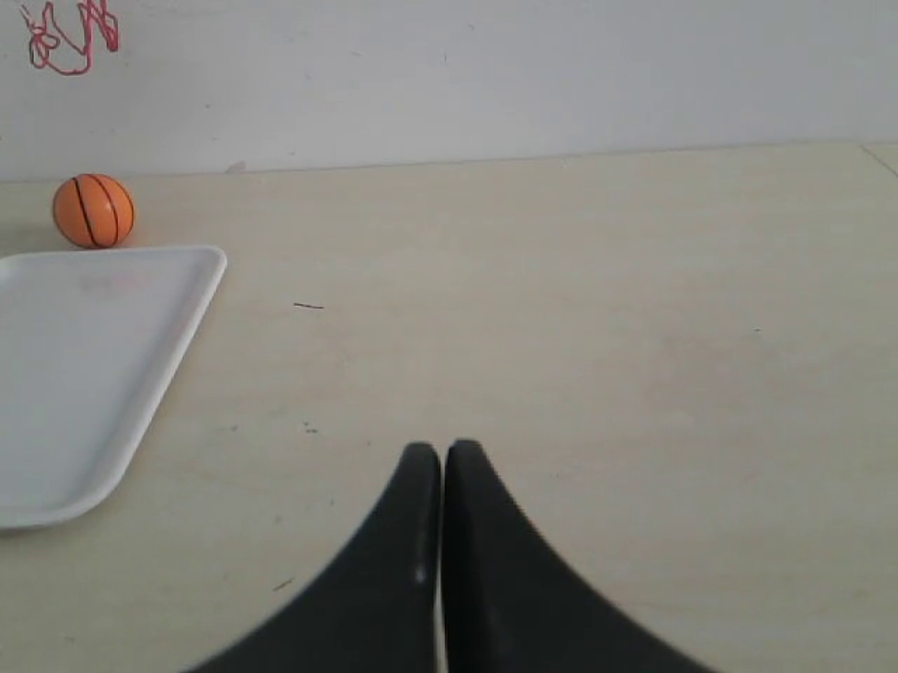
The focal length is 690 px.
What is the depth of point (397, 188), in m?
0.638
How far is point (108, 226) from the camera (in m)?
0.553
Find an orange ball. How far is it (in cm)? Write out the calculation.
Pixel: (94, 213)
Endpoints: (94, 174), (94, 247)
Apparent size = 247 - 174 = 73 px
Real size ≈ 5.8 cm
Distance = focal length · real size / apparent size = 690 · 5.8 / 73 = 54.8 cm
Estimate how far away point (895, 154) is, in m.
0.640
